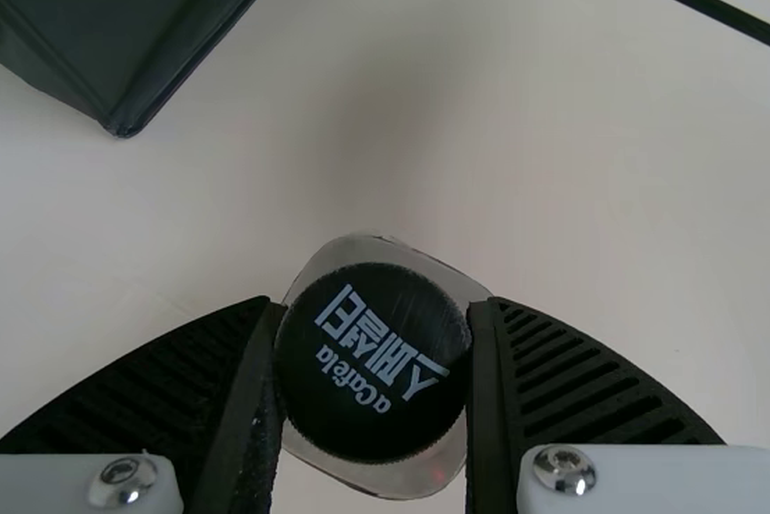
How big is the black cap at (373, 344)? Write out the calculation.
True size ≈ 3.9 cm
Edge pixels: (373, 263), (373, 461)
Apparent size = 461 - 263 = 198 px
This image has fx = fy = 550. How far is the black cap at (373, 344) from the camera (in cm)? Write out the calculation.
Depth = focal length × true size / apparent size = 550 × 3.9 / 198 = 10.8 cm
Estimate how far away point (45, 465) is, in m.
0.07
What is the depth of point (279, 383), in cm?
10.7
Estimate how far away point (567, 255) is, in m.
0.32
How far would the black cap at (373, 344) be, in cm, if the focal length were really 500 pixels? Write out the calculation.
Depth = focal length × true size / apparent size = 500 × 3.9 / 198 = 9.8 cm
